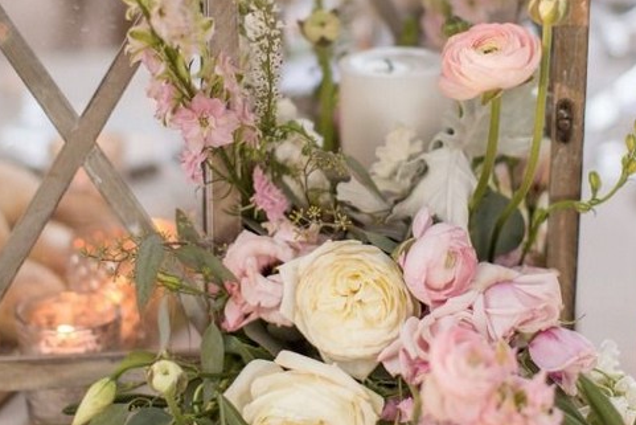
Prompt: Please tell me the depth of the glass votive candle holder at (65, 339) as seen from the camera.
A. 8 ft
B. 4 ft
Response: B. 4 ft

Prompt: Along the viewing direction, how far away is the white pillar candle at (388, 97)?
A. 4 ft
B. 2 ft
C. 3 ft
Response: A. 4 ft

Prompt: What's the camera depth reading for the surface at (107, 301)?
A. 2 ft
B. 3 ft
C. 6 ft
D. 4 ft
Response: D. 4 ft

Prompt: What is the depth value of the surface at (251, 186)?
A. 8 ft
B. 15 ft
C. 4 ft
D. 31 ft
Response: C. 4 ft

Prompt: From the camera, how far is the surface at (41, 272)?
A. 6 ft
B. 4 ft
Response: B. 4 ft

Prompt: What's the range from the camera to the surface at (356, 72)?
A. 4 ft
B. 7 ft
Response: A. 4 ft

